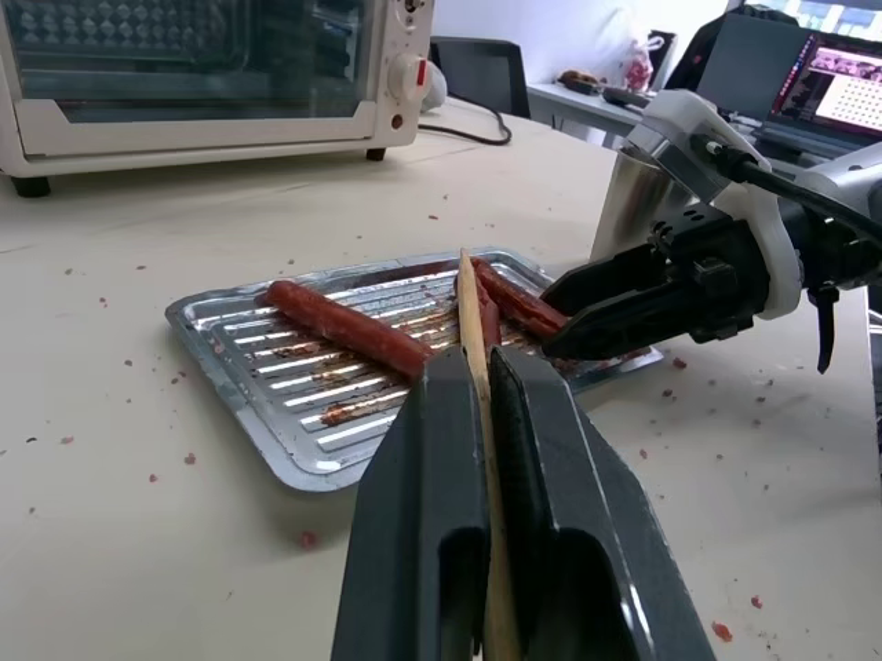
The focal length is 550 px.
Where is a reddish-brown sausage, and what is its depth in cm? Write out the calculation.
Position in the image: (350, 329)
Opposite edges: (339, 344), (355, 311)
Span in pixels = sqrt((355 - 339)**2 + (344 - 311)**2) = 37 px
Physical span ~ 1.6 cm
Depth = focal length * physical span / span in pixels = 550 * 1.6 / 37 = 23.8 cm
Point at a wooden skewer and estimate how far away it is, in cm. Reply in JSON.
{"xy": [500, 625], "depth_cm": 6.5}
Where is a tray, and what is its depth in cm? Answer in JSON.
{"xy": [317, 406], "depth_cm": 21.1}
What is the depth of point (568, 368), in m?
0.262
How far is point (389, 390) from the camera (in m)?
0.227
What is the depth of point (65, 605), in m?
0.135
